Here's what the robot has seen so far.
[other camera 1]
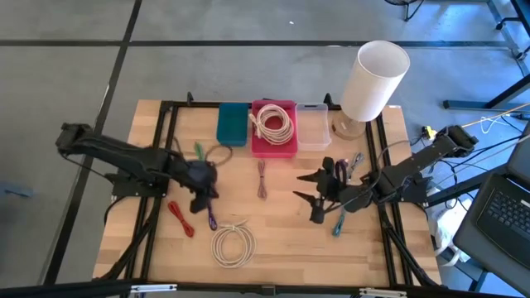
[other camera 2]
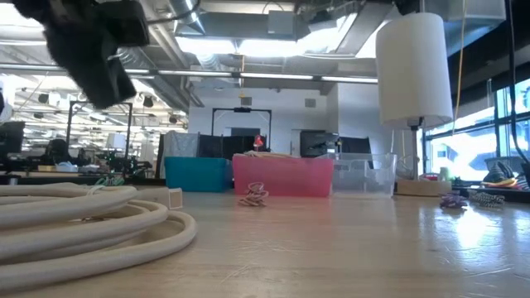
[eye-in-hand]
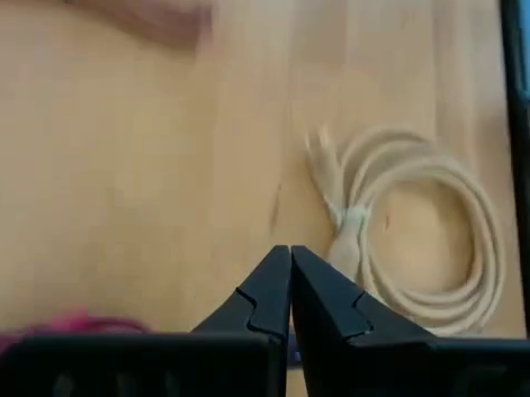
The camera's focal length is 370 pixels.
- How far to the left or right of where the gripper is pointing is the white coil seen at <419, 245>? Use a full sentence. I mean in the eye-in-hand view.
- In the left-right direction, the white coil seen at <419, 245> is displaced from the claw by 11.6 cm right.
